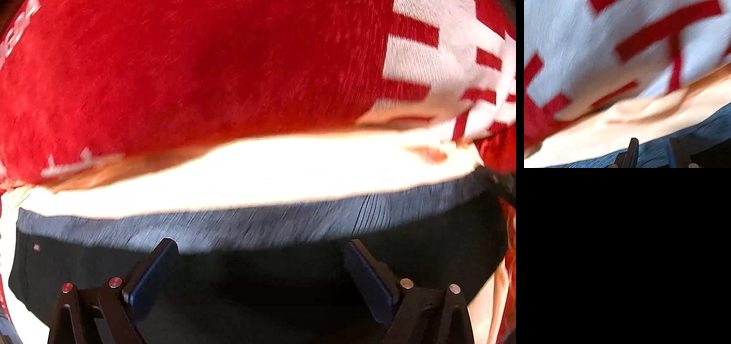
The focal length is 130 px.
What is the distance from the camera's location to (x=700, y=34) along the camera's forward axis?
10.4 centimetres

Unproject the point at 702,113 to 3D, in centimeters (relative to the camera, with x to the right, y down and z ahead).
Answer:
(8.1, 3.0, 12.8)

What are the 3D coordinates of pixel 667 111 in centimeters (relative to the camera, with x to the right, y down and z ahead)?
(4.4, 3.0, 14.2)

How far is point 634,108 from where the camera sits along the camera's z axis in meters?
0.151

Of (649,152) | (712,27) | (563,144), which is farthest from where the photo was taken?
(563,144)

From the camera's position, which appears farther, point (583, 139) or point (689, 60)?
point (583, 139)

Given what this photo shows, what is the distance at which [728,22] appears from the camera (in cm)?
8.8

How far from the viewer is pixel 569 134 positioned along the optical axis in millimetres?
191

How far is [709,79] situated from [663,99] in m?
0.063

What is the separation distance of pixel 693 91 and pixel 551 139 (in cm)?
24.5

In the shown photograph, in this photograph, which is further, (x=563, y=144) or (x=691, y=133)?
(x=563, y=144)

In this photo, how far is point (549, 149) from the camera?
20.0 centimetres

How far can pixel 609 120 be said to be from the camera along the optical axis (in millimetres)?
164

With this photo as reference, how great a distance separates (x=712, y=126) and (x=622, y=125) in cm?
10.4

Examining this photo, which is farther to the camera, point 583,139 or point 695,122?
point 583,139

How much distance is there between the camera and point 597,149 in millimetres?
163

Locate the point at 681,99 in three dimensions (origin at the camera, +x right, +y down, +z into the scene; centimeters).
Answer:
(6.0, 1.7, 14.2)

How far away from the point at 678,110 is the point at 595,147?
12.0 centimetres

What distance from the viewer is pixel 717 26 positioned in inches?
3.68

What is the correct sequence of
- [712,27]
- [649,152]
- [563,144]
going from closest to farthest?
[712,27] → [649,152] → [563,144]

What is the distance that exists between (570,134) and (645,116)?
12.9 centimetres

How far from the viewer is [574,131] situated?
18.9 cm
